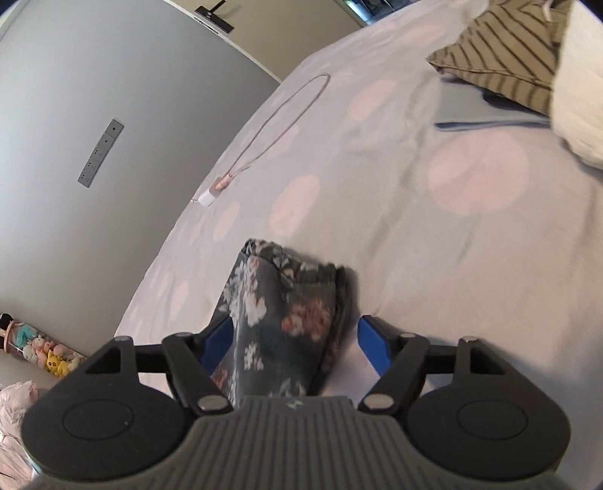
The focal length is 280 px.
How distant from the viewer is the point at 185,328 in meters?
0.34

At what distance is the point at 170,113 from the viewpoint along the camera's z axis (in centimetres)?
131.8

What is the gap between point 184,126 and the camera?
1.37 meters

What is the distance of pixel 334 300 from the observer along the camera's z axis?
0.16 meters

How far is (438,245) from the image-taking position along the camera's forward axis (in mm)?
140

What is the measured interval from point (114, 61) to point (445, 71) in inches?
68.09

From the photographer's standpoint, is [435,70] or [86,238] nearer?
[435,70]

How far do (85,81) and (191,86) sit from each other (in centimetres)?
67.6

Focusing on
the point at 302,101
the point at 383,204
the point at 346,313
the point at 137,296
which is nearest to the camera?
the point at 346,313

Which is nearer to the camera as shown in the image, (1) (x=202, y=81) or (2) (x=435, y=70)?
(2) (x=435, y=70)

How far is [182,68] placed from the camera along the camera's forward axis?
48.48 inches

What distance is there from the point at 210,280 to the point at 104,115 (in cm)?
151.4

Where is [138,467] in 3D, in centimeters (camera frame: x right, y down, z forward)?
(-2.8, 3.8, 3.3)

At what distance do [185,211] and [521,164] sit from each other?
83.0 centimetres

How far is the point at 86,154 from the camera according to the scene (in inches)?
48.24

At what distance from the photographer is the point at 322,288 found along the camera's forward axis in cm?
16.0

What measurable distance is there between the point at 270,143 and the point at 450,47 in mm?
348

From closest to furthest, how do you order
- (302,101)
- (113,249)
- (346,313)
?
(346,313), (302,101), (113,249)

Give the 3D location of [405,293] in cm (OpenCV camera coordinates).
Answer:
(5.8, 2.2, 14.2)

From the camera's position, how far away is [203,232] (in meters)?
0.50

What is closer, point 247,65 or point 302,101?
point 302,101

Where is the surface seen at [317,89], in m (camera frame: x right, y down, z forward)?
(0.038, -0.293, 0.447)

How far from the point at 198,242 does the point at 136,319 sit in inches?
13.47
